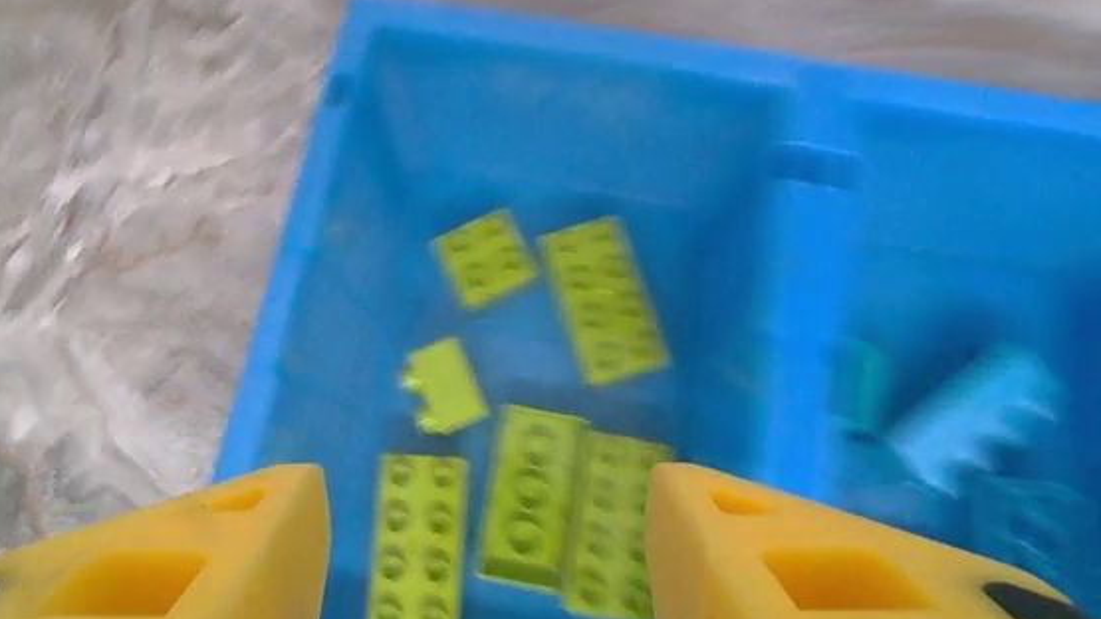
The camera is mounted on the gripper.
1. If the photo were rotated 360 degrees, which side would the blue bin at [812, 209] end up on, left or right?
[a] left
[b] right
[b] right
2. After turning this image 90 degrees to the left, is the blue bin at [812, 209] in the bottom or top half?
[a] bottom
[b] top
[b] top
